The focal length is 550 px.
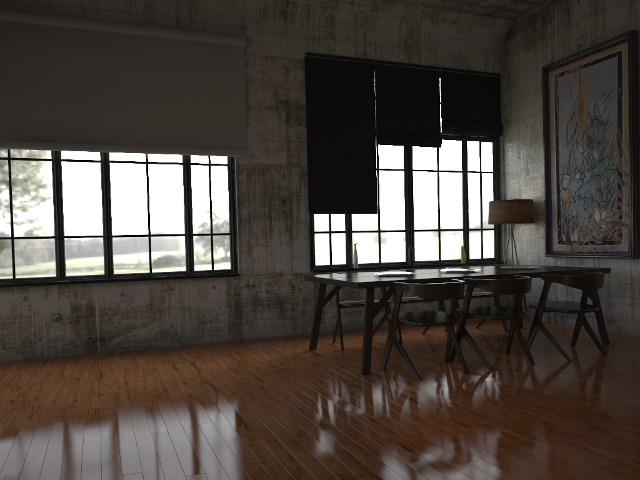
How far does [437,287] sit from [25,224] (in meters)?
5.41

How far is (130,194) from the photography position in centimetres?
781

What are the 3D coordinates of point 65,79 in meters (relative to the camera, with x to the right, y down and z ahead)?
(-3.38, -2.37, 7.36)

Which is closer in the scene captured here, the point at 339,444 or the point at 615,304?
the point at 339,444

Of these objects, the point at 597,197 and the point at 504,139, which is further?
the point at 504,139

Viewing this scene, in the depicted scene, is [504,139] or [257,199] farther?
[504,139]

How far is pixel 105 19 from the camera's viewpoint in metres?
7.56

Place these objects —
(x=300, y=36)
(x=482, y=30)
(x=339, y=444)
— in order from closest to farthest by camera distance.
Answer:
(x=339, y=444)
(x=300, y=36)
(x=482, y=30)

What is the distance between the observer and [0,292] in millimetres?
7146

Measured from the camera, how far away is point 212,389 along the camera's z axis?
5535 mm

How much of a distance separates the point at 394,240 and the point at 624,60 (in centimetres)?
422

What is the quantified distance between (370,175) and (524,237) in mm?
2987

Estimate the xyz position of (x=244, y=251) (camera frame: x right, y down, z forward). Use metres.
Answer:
(-1.13, -0.09, 8.34)

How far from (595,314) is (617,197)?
1806 millimetres

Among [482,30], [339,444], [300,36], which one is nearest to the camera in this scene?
[339,444]

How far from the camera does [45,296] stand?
24.1ft

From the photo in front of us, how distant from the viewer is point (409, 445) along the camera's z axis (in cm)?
388

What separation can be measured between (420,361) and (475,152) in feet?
16.2

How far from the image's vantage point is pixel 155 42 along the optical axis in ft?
25.5

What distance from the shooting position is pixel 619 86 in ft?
25.6

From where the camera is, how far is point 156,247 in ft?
26.1

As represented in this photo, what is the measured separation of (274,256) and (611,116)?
5.31 m

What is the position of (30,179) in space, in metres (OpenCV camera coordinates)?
(-3.83, -1.05, 7.35)
